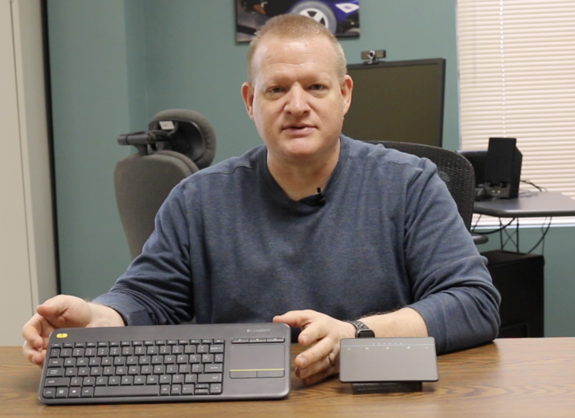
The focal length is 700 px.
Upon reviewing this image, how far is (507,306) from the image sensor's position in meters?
2.90

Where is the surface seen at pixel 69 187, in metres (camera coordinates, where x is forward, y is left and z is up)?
(3.64, 1.14, 0.11)

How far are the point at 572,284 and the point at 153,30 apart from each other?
274 cm

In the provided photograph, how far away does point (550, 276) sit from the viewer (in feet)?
12.7

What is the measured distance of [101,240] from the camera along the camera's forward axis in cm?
368

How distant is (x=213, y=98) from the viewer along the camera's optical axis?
394cm

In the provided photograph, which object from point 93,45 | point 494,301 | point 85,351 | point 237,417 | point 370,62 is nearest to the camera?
point 237,417

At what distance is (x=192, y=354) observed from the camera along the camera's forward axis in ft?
3.45

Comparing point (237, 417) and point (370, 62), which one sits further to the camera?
point (370, 62)

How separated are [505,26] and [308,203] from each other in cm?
282

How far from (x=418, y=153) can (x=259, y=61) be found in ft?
1.47

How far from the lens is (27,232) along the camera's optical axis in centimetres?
338

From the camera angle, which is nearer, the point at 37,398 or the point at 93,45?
the point at 37,398

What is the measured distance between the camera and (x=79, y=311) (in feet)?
4.00

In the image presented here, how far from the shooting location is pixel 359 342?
1.05 meters

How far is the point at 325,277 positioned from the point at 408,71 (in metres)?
1.49

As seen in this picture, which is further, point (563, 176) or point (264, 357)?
point (563, 176)

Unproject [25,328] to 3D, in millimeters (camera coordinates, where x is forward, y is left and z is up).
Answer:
(1171, 439, -201)

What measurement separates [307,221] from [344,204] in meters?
0.09

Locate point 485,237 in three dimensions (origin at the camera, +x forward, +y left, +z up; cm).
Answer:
(281, -80, -12)

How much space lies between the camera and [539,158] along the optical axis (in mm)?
3926

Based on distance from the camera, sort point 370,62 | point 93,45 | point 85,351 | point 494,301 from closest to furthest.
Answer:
1. point 85,351
2. point 494,301
3. point 370,62
4. point 93,45

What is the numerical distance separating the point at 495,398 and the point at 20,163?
2.87m
